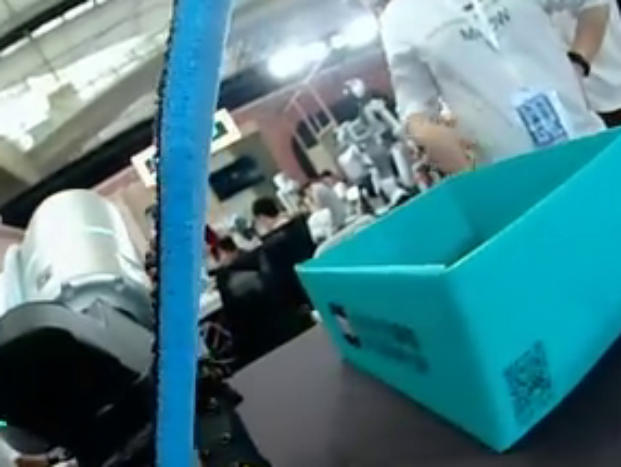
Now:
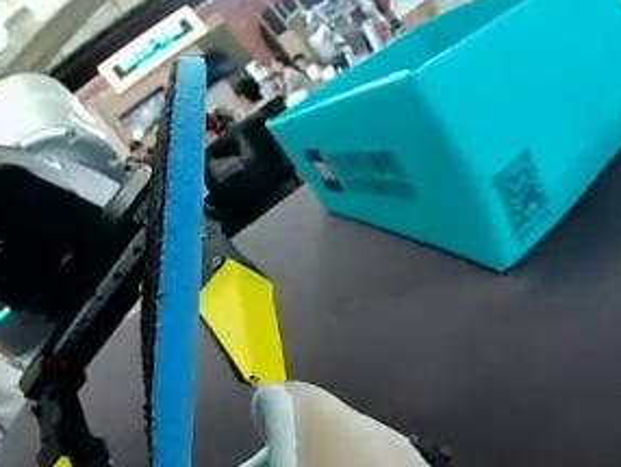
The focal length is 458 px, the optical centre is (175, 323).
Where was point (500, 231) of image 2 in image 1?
[503, 415]
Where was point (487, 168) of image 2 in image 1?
[500, 361]
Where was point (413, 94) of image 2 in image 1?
[442, 289]
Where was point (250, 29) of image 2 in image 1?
[283, 140]
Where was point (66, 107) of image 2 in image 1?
[114, 244]
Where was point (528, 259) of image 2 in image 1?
[526, 441]
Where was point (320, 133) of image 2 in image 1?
[346, 293]
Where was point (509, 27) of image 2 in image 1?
[542, 218]
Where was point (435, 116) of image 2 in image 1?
[460, 312]
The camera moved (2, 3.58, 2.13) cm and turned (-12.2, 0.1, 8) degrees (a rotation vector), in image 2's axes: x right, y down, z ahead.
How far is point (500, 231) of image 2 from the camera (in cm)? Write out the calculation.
In image 1: (503, 415)
Lens distortion: too large to triangulate
Depth by eye ~ 22.9 cm
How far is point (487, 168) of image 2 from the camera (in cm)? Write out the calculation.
In image 1: (500, 361)
Lens distortion: too large to triangulate
Depth by eye ~ 21.5 cm
